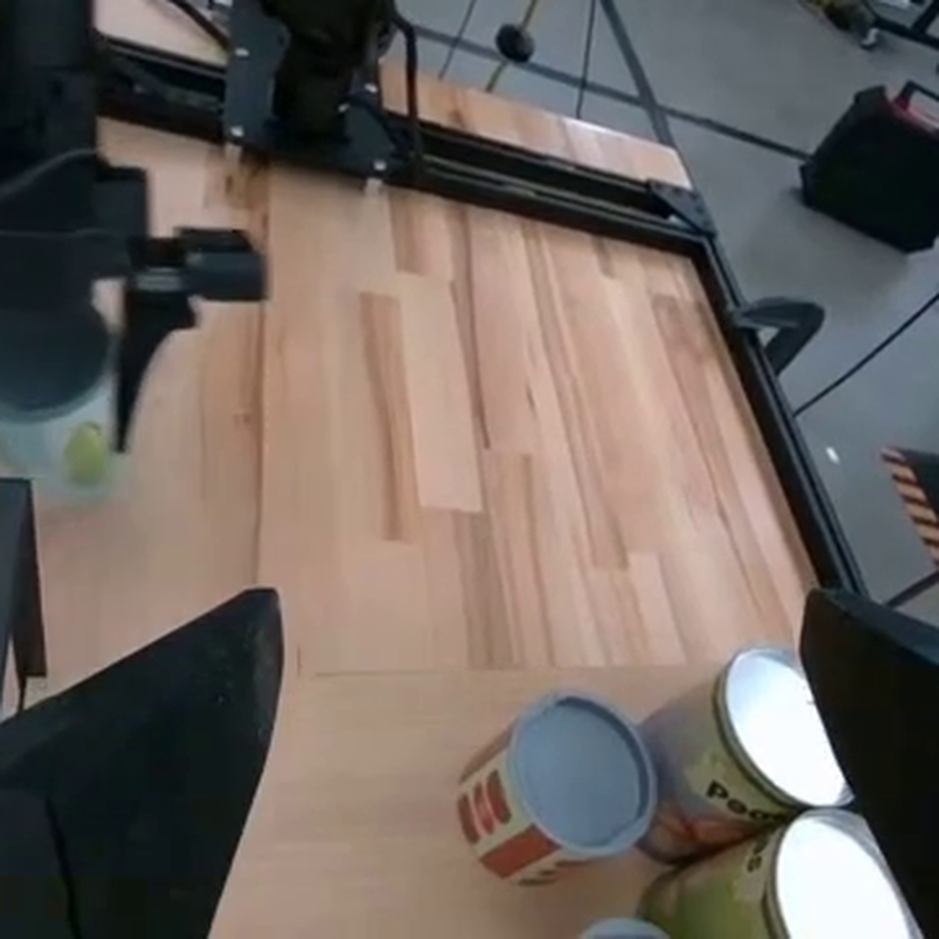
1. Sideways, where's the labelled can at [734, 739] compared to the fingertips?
Right: 8.8 centimeters.
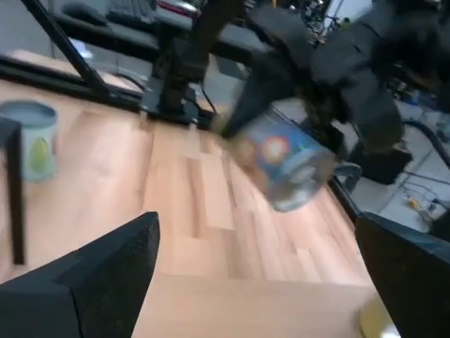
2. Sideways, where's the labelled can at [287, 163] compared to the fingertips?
Right: 3.1 centimeters.
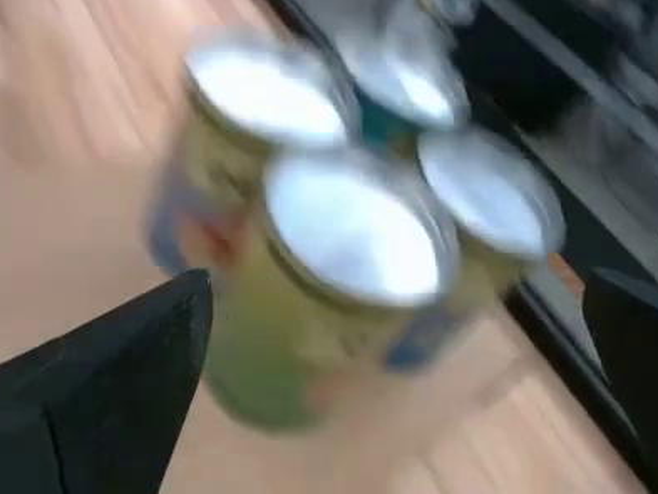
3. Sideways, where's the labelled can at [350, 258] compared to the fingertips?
Left: 1.2 centimeters.
